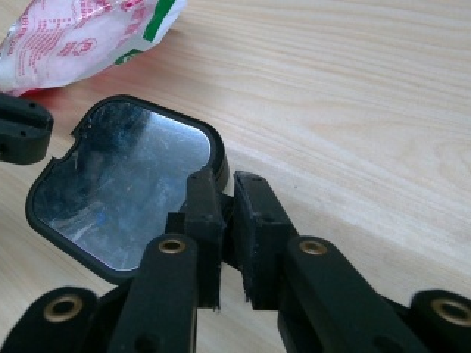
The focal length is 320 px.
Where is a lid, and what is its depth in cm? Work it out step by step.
Position in the image: (122, 183)
Opposite edges: (75, 257), (181, 115)
Span in the image = √((181 - 75)² + (257 - 115)²) = 177 px
Physical span ≈ 6.4 cm
Depth = focal length · physical span / span in the image = 320 · 6.4 / 177 = 11.6 cm
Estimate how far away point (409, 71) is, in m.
0.220
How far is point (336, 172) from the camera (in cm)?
20.2
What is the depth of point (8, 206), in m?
0.251
